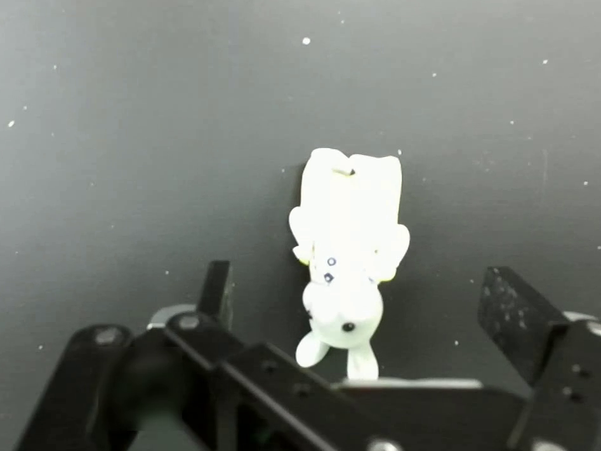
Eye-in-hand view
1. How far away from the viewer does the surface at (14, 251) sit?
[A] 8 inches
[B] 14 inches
[A]
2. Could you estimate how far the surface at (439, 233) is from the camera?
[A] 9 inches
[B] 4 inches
[A]
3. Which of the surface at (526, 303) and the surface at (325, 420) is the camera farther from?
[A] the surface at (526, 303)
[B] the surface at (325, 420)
[A]
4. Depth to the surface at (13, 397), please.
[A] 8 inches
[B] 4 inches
[A]
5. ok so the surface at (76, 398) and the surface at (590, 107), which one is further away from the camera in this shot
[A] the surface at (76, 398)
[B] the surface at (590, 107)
[B]
